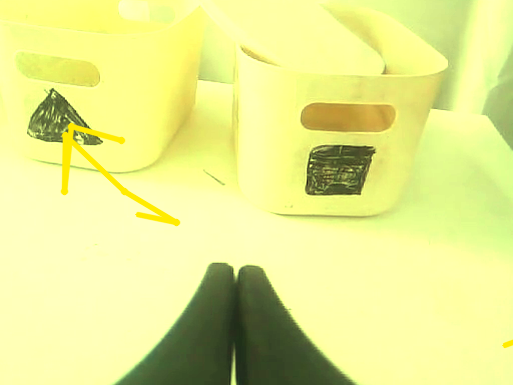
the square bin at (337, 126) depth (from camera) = 414 millimetres.
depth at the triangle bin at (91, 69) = 444 millimetres.
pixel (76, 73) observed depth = 444 millimetres.
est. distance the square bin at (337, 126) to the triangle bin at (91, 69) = 228 millimetres.
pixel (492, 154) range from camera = 625 millimetres.
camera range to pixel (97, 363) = 312 millimetres.
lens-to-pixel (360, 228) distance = 472 millimetres.
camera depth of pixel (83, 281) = 376 millimetres.
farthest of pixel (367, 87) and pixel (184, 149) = Pixel (184, 149).
